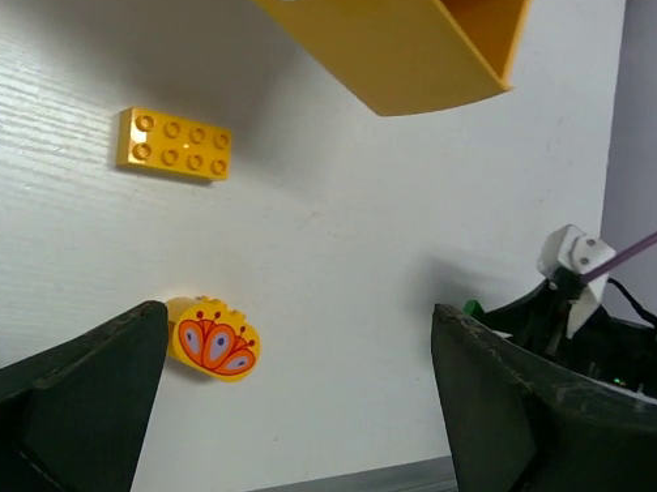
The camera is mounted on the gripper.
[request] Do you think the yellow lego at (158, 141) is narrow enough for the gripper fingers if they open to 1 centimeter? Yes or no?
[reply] no
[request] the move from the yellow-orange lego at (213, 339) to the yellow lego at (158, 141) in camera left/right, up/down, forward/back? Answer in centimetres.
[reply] left by 2.8, up by 11.6, back by 1.7
